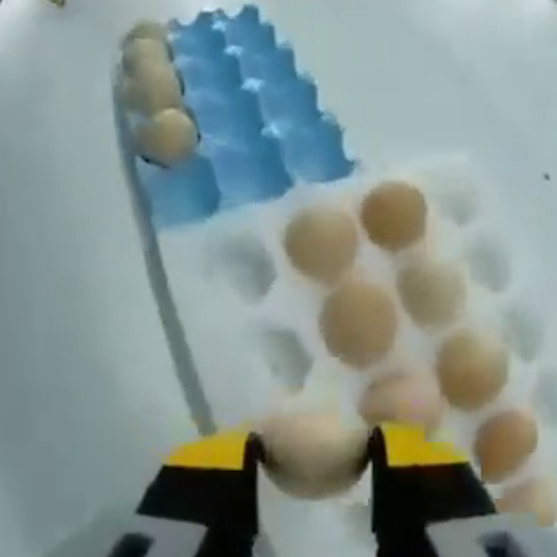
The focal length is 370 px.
For a two-finger grasp, how wide is the beige oval egg seen at (359, 313)? In cm, please.

4.2 cm

Checking: how far is the delivered egg seen at (313, 451) from the blue egg tray seen at (269, 138)? In cm, please.

19.8 cm

How far back from the lens is the delivered egg seen at (313, 451)? In cm, please.

9.5 cm

i need the depth for the beige oval egg seen at (359, 313)
In cm, please.

19.1 cm

